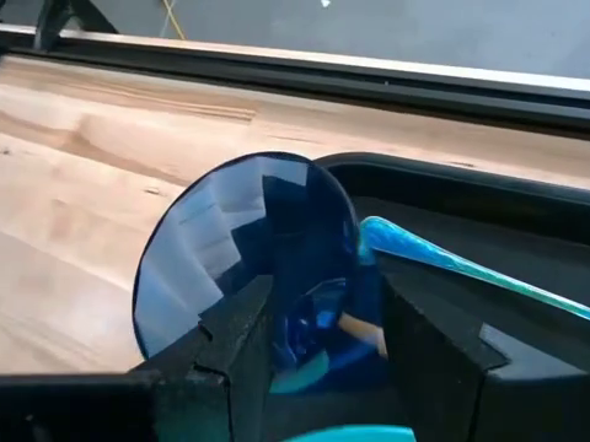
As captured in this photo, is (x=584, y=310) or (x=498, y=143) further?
(x=498, y=143)

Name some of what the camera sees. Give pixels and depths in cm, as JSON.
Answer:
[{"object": "blue utensil", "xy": [420, 249], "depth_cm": 23.4}]

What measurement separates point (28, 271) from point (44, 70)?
240 millimetres

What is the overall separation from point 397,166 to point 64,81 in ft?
1.21

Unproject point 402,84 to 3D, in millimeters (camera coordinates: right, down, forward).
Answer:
(75, -96, 277)

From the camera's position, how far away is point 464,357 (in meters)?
0.06

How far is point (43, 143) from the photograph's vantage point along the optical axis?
38.8 centimetres

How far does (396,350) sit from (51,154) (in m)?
0.40

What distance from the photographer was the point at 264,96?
32.4 centimetres

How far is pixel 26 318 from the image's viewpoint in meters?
0.31

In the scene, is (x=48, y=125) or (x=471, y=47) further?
(x=471, y=47)

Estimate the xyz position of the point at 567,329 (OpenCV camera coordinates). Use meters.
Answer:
(0.138, 0.055, 0.200)

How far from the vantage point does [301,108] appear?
30.7cm

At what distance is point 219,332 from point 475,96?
24.5cm

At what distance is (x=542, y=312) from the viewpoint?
20.7 centimetres

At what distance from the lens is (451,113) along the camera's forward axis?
26.6 centimetres

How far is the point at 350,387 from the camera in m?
0.22

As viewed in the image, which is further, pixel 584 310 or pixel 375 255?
pixel 375 255
